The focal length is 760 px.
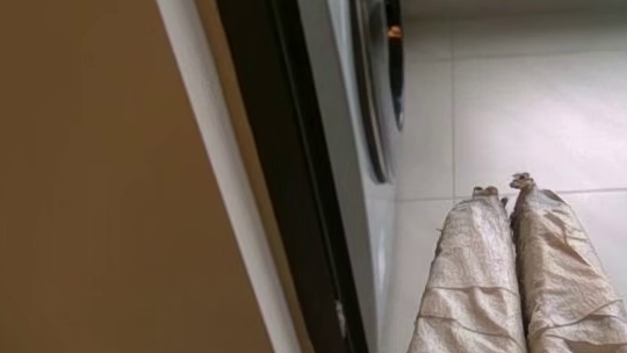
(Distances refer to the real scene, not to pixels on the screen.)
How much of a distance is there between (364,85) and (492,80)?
1027 millimetres

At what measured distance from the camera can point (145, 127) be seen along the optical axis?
1.727 ft

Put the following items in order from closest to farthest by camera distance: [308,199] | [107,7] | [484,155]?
[107,7] → [308,199] → [484,155]

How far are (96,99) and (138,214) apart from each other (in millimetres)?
95

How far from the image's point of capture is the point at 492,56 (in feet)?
6.804

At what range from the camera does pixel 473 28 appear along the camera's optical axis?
222.5 centimetres

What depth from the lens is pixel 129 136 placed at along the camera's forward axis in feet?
1.750

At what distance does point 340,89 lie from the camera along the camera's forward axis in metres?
0.976

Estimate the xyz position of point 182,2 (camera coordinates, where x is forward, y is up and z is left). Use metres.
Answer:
(0.520, 0.110, 0.080)

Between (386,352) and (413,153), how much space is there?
0.612 m

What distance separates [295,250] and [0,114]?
0.869ft

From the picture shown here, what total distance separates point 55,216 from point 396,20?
943 millimetres

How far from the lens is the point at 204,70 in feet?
1.817

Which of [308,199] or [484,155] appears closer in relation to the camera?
[308,199]

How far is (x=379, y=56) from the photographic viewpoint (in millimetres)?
1204

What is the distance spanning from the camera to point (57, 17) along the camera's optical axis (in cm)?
48.7

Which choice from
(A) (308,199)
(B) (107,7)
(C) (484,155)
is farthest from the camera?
(C) (484,155)

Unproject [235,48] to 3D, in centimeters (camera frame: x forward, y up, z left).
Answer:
(58.0, 9.2, 5.3)

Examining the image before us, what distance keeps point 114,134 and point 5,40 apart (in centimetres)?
8.2

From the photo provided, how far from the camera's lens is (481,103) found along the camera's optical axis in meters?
1.892

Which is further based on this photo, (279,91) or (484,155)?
(484,155)

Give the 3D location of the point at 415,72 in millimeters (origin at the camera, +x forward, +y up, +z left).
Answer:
(2069, 280, -283)
